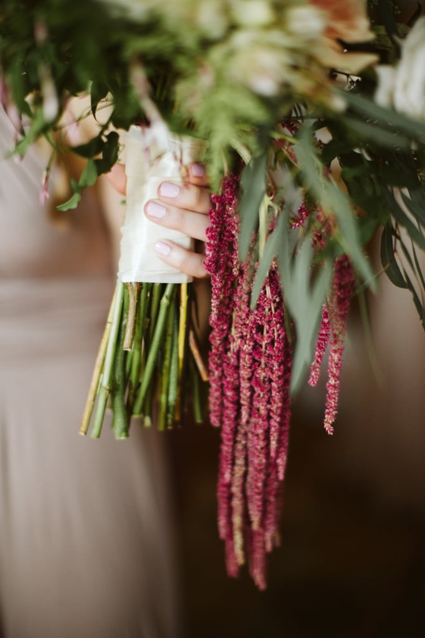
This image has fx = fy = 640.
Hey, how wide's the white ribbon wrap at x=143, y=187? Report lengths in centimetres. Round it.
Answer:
about 5 centimetres
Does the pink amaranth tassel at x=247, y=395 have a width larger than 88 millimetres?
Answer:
no
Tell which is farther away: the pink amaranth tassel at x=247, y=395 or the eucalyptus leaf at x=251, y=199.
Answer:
the pink amaranth tassel
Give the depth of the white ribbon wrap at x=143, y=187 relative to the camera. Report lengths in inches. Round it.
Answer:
about 16 inches
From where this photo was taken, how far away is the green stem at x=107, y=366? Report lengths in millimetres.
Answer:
about 446 millimetres
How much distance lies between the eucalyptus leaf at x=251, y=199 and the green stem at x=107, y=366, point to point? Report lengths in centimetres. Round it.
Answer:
about 18 centimetres
